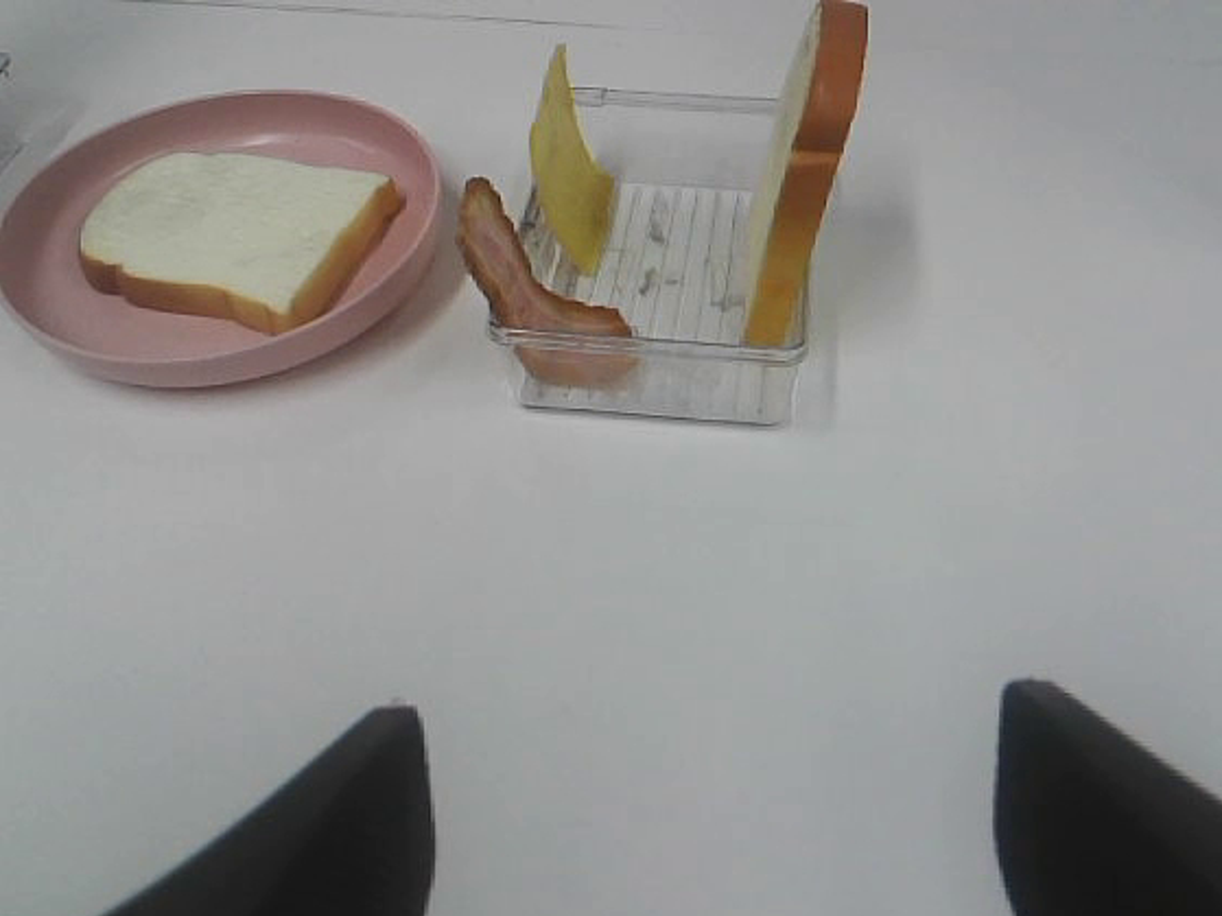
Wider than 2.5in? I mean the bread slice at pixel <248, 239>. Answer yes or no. yes
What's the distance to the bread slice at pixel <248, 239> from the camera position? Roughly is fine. about 20in
